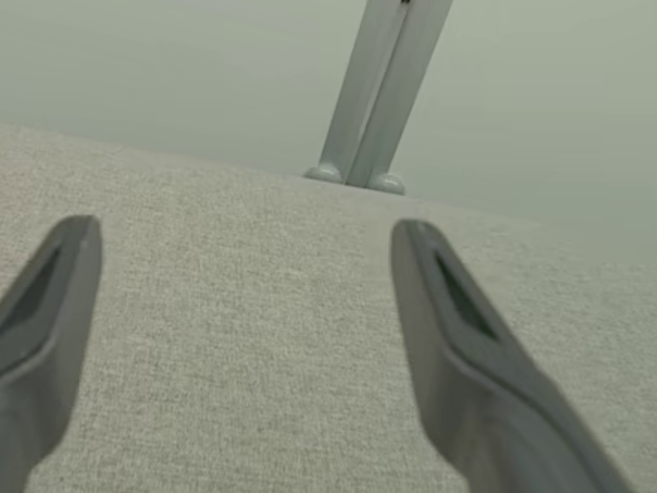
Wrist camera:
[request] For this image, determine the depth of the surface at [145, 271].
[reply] Approximately 30.9 centimeters.
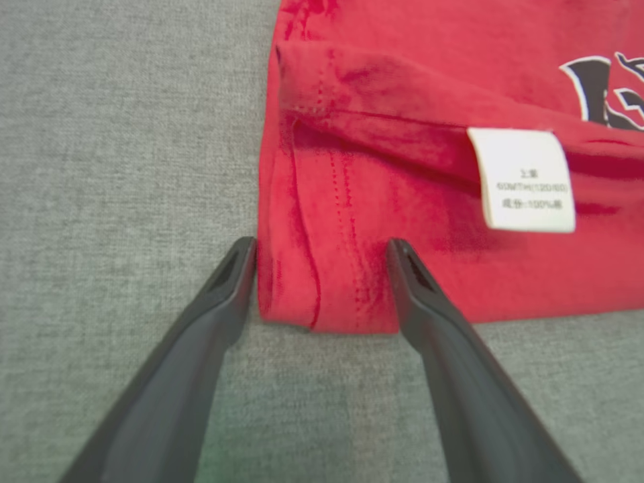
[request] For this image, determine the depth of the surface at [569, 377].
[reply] Approximately 10.7 centimeters.
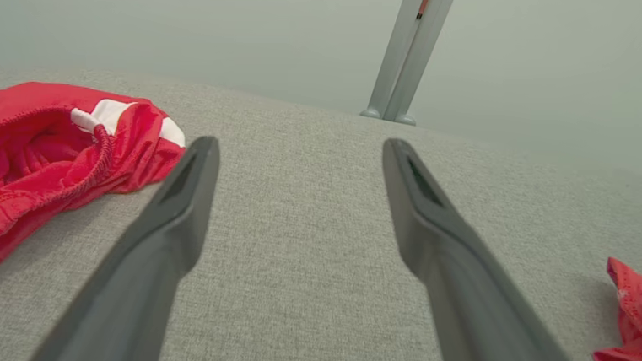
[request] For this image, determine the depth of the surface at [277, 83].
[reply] Approximately 72.0 centimeters.
